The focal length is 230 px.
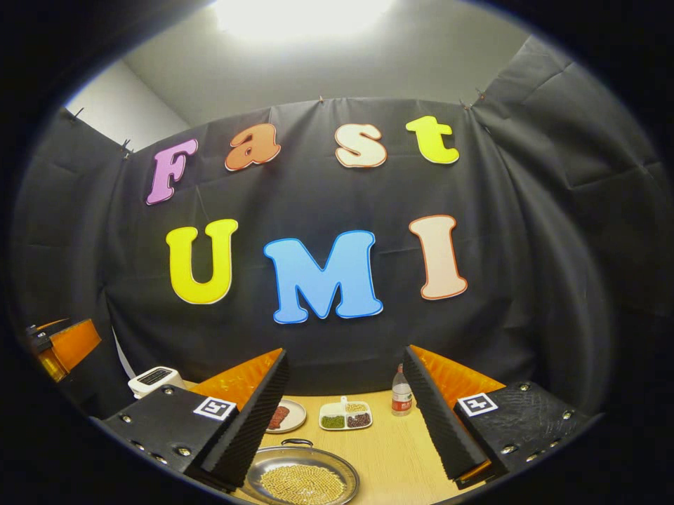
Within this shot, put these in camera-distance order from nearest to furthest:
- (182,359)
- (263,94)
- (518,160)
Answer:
(518,160), (182,359), (263,94)

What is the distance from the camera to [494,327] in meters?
0.621

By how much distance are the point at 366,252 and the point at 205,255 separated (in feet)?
1.789

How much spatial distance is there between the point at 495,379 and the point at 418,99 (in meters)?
1.369

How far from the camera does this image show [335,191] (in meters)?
0.704

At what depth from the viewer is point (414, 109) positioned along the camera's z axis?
2.457 feet

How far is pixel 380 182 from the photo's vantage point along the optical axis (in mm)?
707

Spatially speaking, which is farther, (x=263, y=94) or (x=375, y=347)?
(x=263, y=94)

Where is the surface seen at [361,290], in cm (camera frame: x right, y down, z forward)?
(7.6, 13.0, 67.5)

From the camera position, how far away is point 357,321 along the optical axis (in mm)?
668

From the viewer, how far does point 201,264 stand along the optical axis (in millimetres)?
681

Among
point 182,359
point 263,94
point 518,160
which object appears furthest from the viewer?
point 263,94

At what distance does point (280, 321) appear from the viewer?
2.188ft

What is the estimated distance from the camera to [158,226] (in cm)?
69.1

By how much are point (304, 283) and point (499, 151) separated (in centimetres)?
94.6

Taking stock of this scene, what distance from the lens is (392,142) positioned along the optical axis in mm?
727

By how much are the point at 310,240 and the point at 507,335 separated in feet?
2.593

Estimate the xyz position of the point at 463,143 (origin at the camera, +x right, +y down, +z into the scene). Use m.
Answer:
(0.516, -0.515, 0.715)

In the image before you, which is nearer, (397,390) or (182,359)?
(397,390)

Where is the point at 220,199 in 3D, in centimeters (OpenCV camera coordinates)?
(-41.0, -21.4, 69.9)

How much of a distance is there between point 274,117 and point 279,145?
0.198 meters

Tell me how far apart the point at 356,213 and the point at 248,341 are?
0.598 meters

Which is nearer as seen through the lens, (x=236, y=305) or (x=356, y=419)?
(x=356, y=419)
